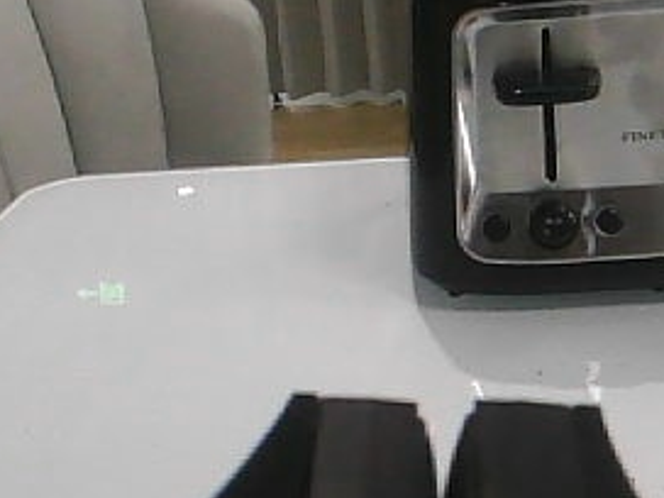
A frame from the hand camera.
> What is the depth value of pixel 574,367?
Around 22.4 in.
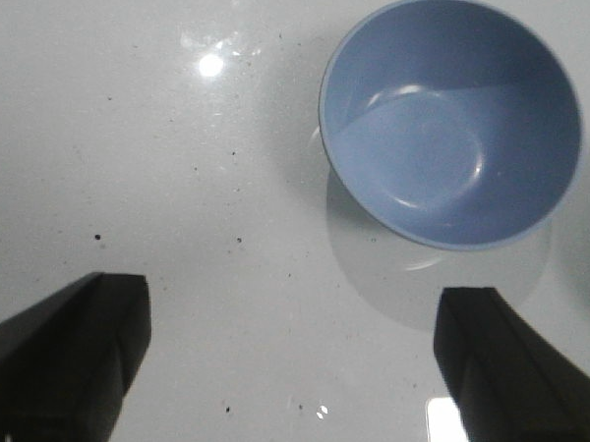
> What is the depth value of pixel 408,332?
Around 10.7 in.
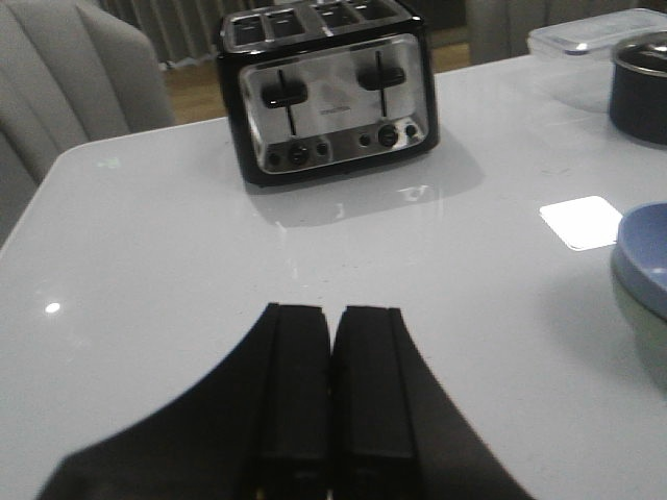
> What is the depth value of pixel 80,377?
Around 17.2 in.
